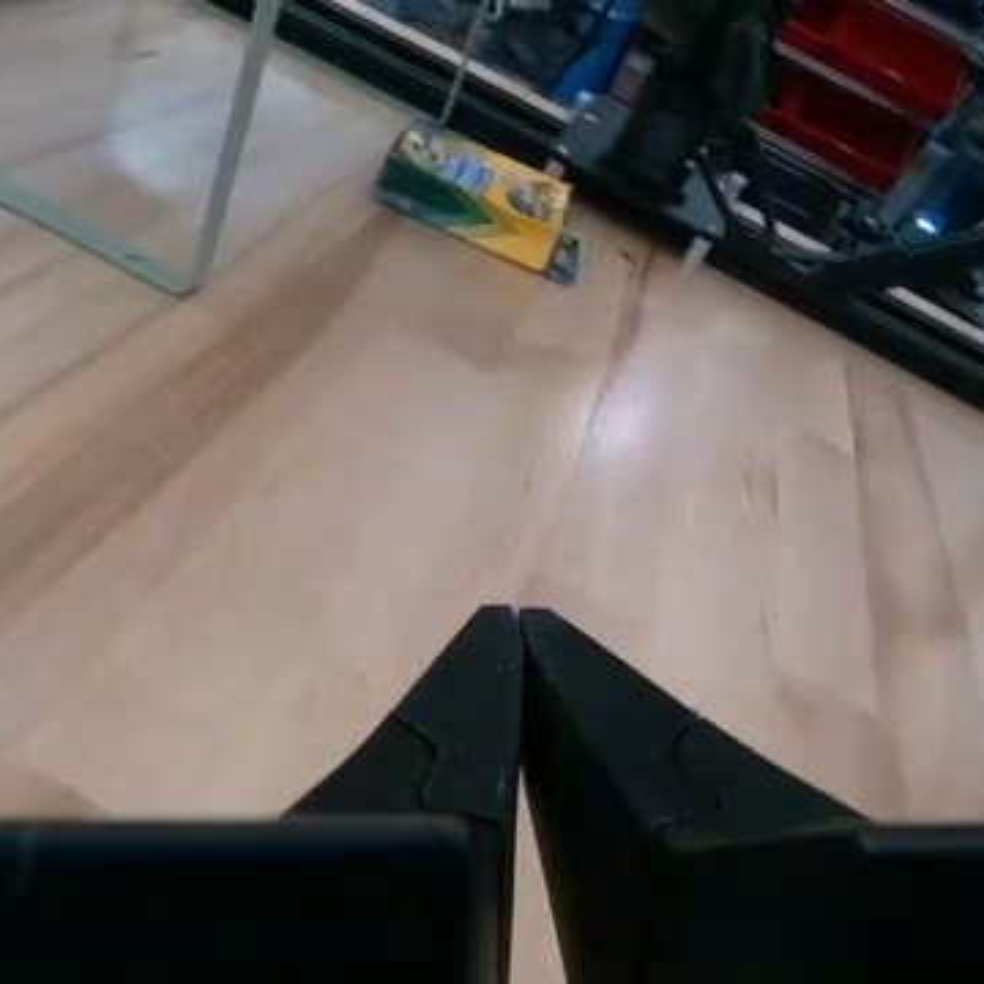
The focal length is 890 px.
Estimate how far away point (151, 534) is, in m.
0.246
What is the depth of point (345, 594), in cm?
25.7
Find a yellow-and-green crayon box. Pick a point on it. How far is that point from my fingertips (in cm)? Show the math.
Where the fingertips would meet: at (521, 655), depth ≈ 11.0 cm
Yellow-and-green crayon box: at (460, 187), depth ≈ 45.9 cm
Ahead = object depth - fingertip depth = 45.9 - 11.0 = 34.9 cm
Right of the fingertips ≈ 0.1 cm
Down from the fingertips ≈ -18.2 cm
Straight-line distance = √(ahead² + right² + down²) = √(34.9² + 0.1² + (-18.2)²) = 39.4 cm
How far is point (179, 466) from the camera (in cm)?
27.0
